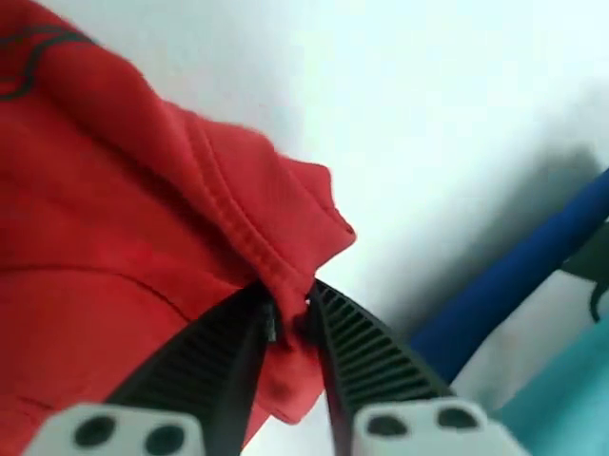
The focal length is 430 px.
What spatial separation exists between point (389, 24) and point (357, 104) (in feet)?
0.089

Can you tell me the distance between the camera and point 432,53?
5.73 inches

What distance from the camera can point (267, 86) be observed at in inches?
5.74

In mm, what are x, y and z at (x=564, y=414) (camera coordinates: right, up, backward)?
(73, -53, -119)

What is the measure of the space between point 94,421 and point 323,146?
0.354 ft

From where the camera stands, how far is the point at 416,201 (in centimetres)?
15.9

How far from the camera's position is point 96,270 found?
135mm

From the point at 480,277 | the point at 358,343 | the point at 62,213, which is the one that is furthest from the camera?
the point at 480,277

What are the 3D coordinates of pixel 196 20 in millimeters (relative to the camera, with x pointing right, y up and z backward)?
(-33, 65, -140)

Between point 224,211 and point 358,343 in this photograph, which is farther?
point 224,211

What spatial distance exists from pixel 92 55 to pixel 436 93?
0.352 ft

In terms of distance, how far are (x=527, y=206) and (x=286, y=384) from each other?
0.356 ft

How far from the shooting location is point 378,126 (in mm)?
151

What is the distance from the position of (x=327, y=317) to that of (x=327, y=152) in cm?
6.3

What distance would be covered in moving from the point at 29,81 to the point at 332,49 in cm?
9.1

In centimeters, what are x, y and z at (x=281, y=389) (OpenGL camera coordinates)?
(-0.6, -5.5, -14.2)

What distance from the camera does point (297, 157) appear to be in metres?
0.152

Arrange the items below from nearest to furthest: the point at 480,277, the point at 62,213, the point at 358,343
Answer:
the point at 358,343 < the point at 62,213 < the point at 480,277

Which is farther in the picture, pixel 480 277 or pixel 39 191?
pixel 480 277

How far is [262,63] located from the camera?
0.472ft

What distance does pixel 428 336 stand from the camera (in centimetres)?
16.3

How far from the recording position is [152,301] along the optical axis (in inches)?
5.56
